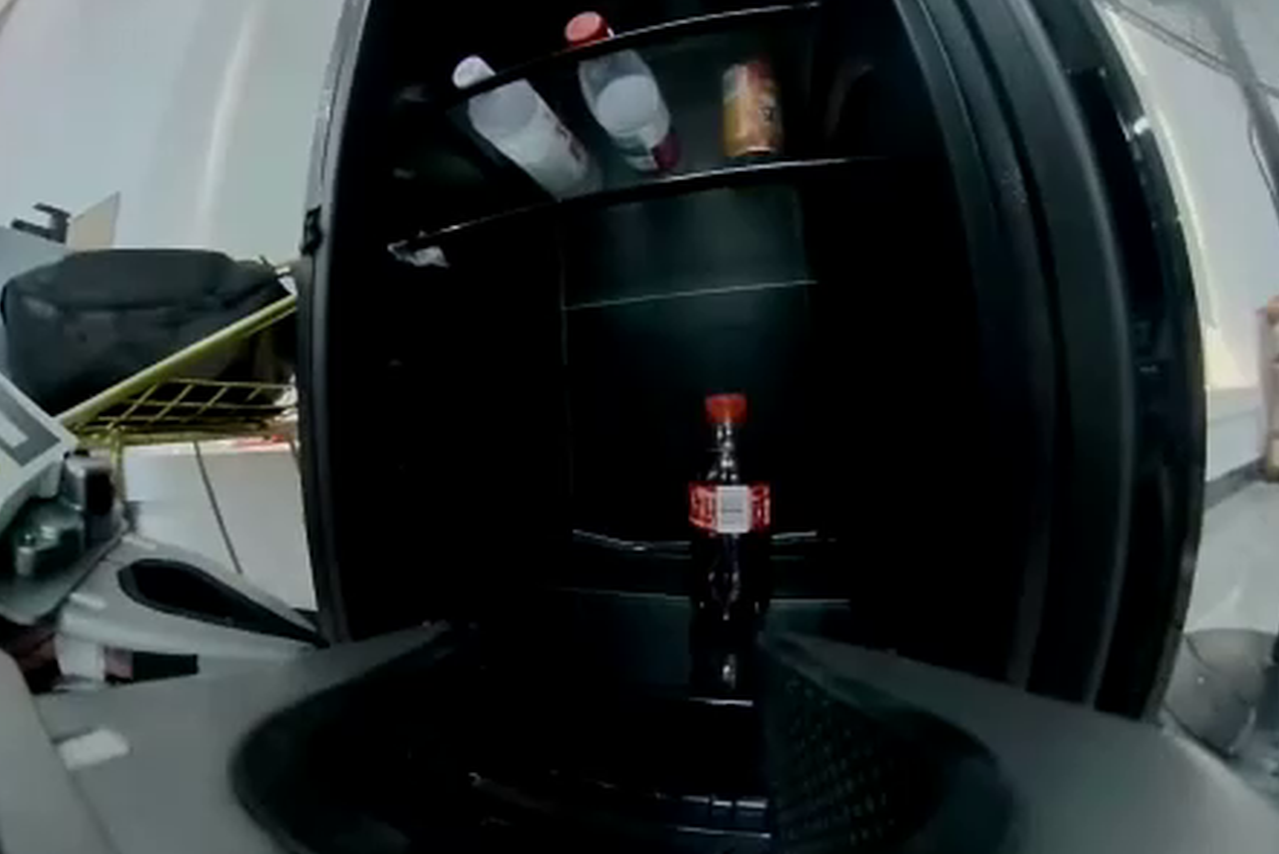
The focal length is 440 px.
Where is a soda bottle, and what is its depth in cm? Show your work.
Pixel: (730, 513)
Opposite edges: (693, 543), (768, 541)
Size in pixels = √((768 - 693)² + (543 - 541)²) = 75 px
True size ≈ 5.1 cm
Depth = focal length · true size / size in pixels = 440 · 5.1 / 75 = 29.9 cm
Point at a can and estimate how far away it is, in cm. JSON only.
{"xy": [750, 96], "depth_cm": 37.4}
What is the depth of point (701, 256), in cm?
46.1
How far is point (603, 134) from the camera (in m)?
0.425
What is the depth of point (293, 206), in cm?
84.8
